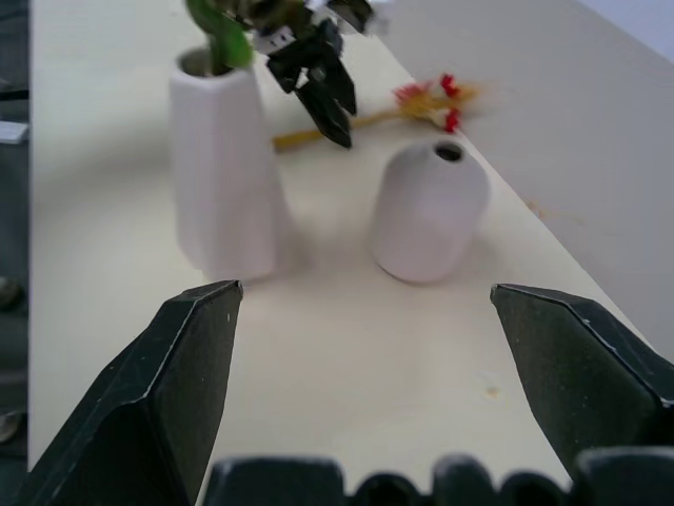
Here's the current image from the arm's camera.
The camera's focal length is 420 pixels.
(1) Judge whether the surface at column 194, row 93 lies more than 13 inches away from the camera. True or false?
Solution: false
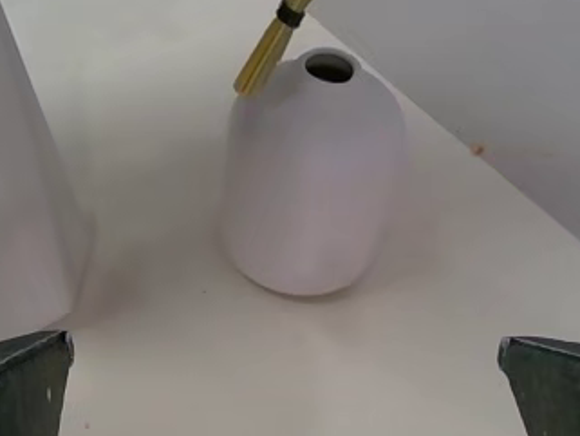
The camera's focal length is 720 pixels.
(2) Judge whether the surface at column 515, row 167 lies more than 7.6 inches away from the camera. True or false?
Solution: true
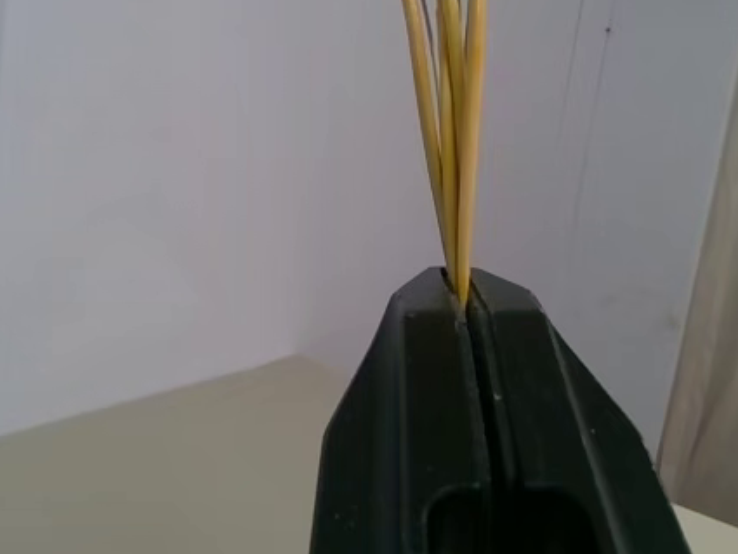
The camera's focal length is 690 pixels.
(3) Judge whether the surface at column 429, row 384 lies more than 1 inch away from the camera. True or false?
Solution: true
